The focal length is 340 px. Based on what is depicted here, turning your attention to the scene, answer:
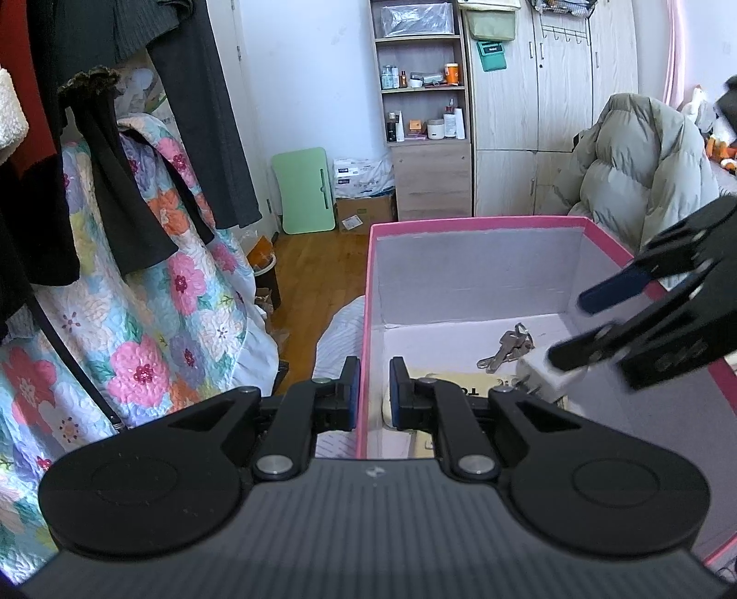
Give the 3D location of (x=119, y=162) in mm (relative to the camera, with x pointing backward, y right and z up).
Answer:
(-601, -585, 288)

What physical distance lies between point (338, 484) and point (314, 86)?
228.8 cm

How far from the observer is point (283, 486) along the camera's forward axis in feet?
0.175

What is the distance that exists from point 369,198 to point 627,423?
2021 mm

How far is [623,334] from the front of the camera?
13.3cm

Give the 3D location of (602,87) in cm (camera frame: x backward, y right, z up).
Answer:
(-142.8, 134.6, 116.7)

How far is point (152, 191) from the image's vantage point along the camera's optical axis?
72.6cm

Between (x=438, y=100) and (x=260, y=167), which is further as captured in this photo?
(x=260, y=167)

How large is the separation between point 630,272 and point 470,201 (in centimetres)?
187.2

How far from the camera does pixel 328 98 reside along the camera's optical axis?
194.2 centimetres

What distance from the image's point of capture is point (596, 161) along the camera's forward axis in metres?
0.931

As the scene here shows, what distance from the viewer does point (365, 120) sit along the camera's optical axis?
6.560 ft

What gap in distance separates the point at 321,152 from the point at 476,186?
102.2 cm

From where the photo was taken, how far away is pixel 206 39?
58.2 cm

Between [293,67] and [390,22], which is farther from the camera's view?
[293,67]

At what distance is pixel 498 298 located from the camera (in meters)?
0.321

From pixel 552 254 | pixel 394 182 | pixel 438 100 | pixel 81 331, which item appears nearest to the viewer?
pixel 552 254

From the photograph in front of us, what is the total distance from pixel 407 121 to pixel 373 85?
12.89 inches

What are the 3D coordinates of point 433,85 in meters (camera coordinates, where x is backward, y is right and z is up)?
(-1.694, 0.342, 1.144)

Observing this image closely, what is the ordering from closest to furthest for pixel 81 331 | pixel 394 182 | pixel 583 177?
pixel 81 331, pixel 583 177, pixel 394 182

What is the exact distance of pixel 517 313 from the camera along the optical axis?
1.083 ft

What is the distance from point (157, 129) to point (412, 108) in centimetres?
155.2

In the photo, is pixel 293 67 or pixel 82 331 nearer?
pixel 82 331
